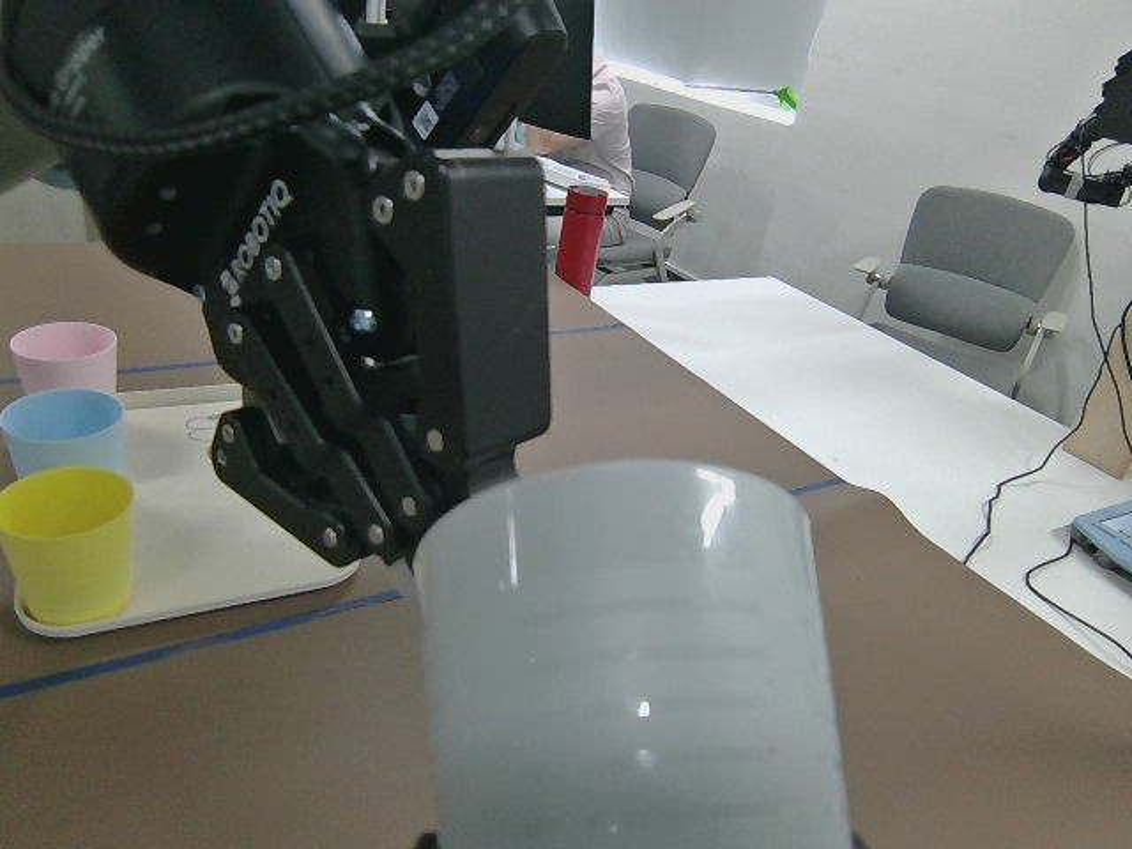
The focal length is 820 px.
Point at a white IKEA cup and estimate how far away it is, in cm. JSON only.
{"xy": [627, 667], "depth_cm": 10.8}
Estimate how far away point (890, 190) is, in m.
2.856
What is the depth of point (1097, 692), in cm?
61.5
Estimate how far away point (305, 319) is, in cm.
19.1
